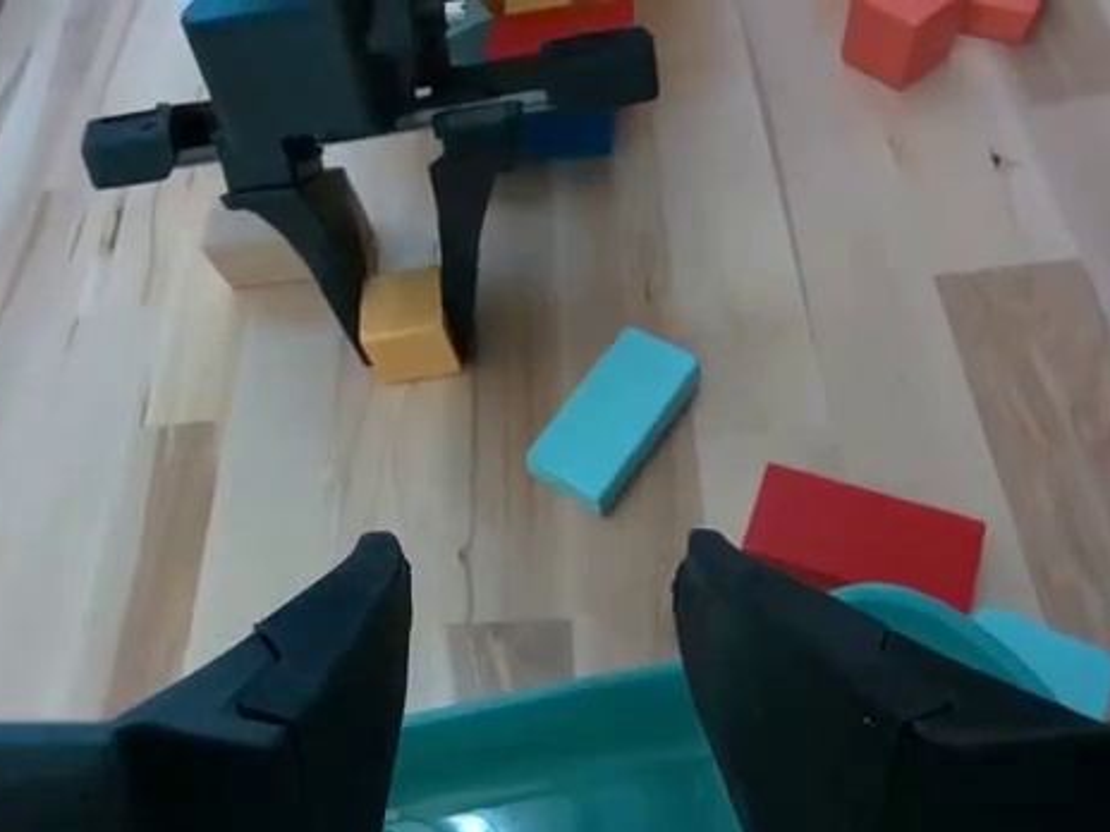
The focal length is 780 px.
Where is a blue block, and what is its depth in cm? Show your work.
Location: (601, 433)
Endpoints: (563, 488), (668, 345)
Size in the image = sqrt((668 - 563)^2 + (488 - 345)^2) = 177 px
Physical size: about 6.1 cm
Depth = focal length * physical size / size in the image = 780 * 6.1 / 177 = 26.9 cm
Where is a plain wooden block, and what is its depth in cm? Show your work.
Location: (405, 338)
Endpoints: (393, 274), (416, 379)
Size in the image = sqrt((416 - 393)^2 + (379 - 274)^2) = 107 px
Physical size: about 3.9 cm
Depth = focal length * physical size / size in the image = 780 * 3.9 / 107 = 28.4 cm
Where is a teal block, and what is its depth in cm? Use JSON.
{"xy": [1075, 665], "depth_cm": 17.9}
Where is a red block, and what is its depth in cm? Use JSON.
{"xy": [836, 534], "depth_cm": 22.0}
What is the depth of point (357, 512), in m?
0.273
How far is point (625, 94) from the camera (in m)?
0.225
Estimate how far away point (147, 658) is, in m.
0.265
